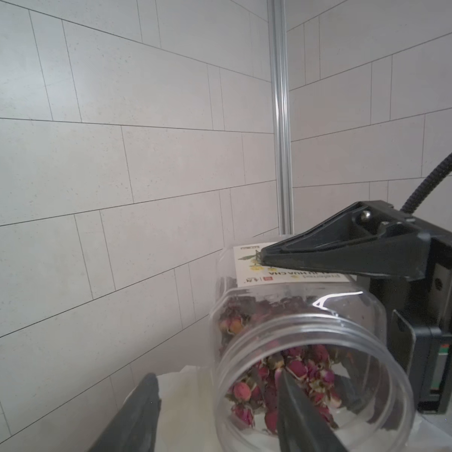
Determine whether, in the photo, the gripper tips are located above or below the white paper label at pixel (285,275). below
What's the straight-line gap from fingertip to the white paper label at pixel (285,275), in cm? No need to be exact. 7 cm
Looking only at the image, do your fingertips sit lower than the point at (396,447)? no
